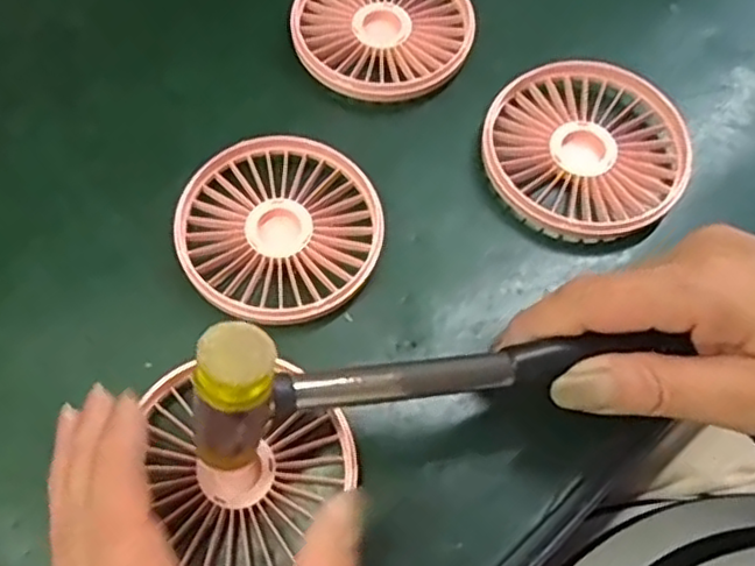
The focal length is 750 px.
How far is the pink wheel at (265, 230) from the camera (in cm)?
33.1
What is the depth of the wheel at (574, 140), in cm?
34.1
